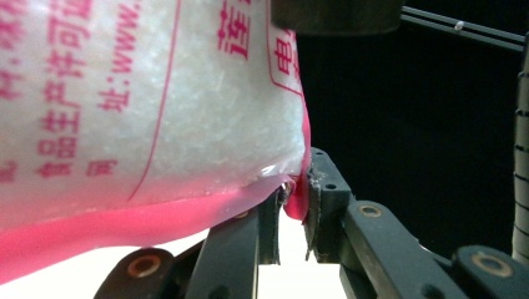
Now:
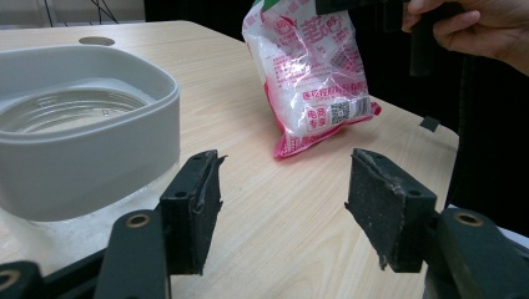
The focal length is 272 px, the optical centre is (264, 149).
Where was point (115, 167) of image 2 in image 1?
out of view
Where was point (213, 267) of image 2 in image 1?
out of view
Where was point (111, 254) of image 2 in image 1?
on the gripper
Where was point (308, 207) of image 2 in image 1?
out of view
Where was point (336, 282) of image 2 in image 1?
out of view
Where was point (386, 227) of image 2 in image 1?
on the gripper
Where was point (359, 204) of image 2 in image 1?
on the gripper
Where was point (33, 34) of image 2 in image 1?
out of view
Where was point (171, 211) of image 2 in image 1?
on the gripper
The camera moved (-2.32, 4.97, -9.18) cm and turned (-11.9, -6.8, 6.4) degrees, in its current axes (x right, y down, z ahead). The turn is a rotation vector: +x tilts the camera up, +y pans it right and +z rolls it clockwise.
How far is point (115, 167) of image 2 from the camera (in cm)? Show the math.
Match in image 1: out of view, so can't triangulate
Depth ≈ 9.9 cm
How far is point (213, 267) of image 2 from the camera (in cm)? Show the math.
Match in image 1: out of view, so can't triangulate
Depth ≈ 16.3 cm
